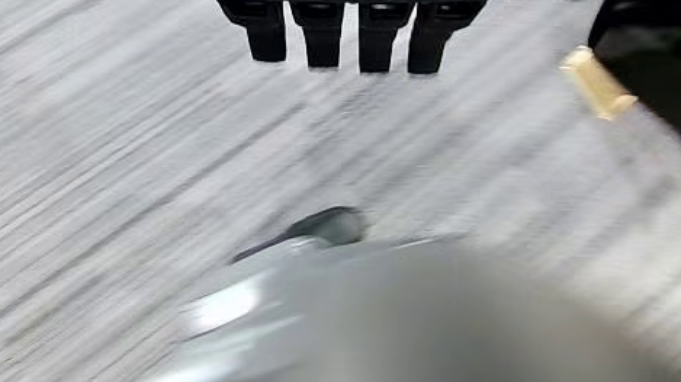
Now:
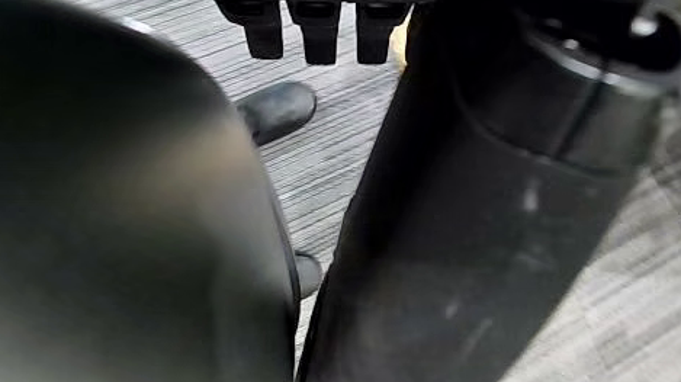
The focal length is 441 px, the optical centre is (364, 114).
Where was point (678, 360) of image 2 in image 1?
out of view
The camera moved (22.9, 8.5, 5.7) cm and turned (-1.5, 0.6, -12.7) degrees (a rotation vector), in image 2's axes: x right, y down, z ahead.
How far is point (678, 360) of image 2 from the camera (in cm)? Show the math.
In image 1: out of view, so can't triangulate
Depth ~ 69.9 cm
